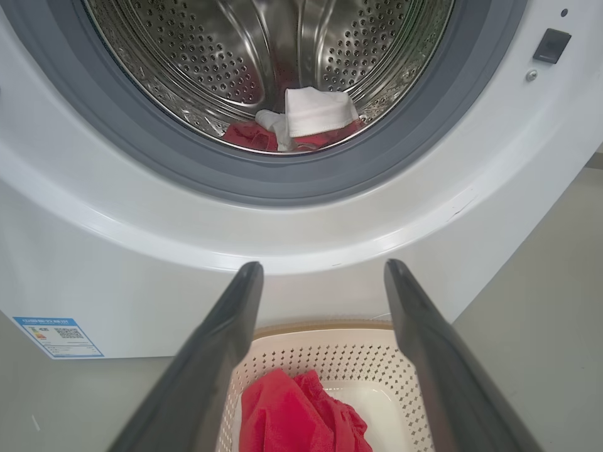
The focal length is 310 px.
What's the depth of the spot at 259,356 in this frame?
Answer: Approximately 15.7 in
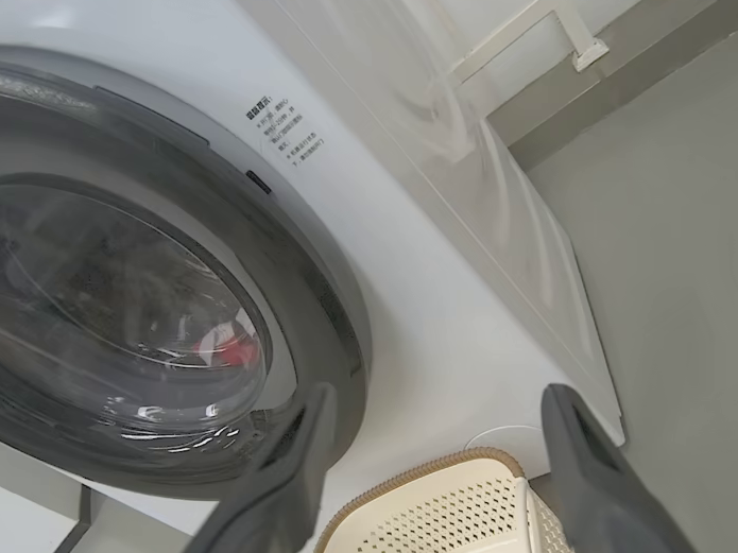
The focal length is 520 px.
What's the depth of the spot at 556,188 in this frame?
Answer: Approximately 40.5 in
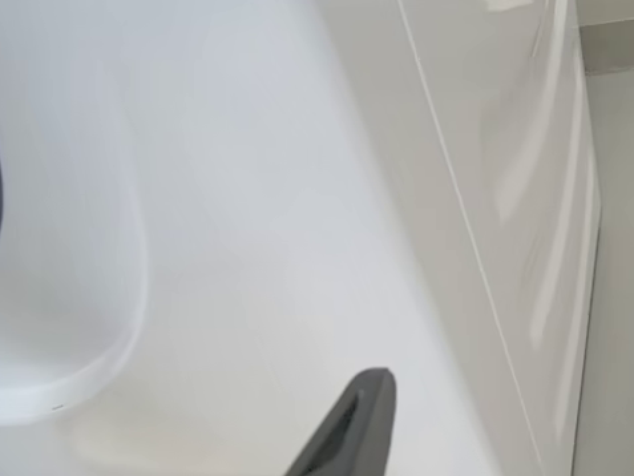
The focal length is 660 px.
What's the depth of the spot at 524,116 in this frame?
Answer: Approximately 14.0 in
